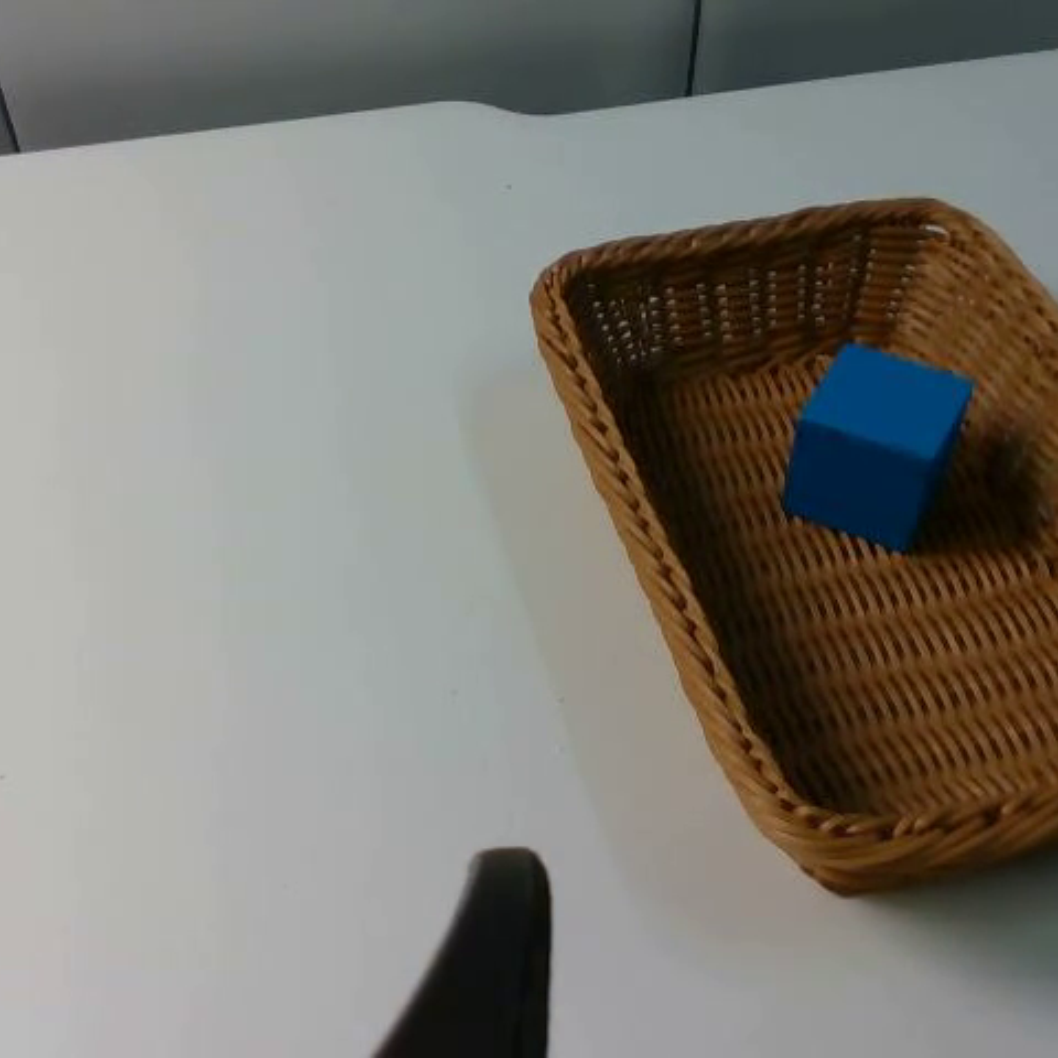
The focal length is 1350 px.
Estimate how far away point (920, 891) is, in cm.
44.0
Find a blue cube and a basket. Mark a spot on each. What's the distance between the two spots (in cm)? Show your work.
Blue cube: pixel (878, 428), depth ≈ 49.7 cm
Basket: pixel (975, 699), depth ≈ 48.1 cm
Offset across the image ≈ 10.2 cm
Depth offset = 49.7 - 48.1 = 1.6 cm
Distance = sqrt(offset across the image^2 + depth offset^2) = sqrt(10.2^2 + 1.6^2) = 10.3 cm
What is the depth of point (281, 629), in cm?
52.2
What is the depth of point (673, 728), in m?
0.486
